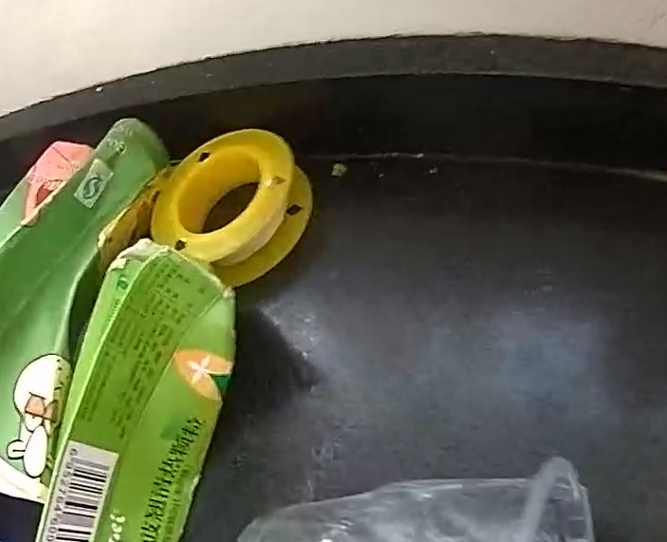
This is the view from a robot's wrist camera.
### Estimate the distance between the camera and pixel <278, 56>. In centimetres, please. A rough figure will do.
Somewhere near 21 cm.

### From where this photo was taken, how far away is pixel <352, 457> in centimetres? A rough figure will do.
Pixel <352, 457> sits about 16 cm away.

### Measure pixel <258, 151> to pixel <403, 442>, straight line. In centimetres, please. A rough figure will do.
It's about 12 cm.

### What depth would a depth sensor at the camera report for pixel <403, 442> in centimetres? A rough figure will do.
Close to 16 cm.

### Quick one: how much further out is pixel <277, 397> than pixel <598, 392> in centimetres? A rough figure will do.
The gap is 4 cm.

### Say the depth of pixel <258, 151>. In centimetres, please. A rough figure will do.
It's roughly 21 cm from the lens.

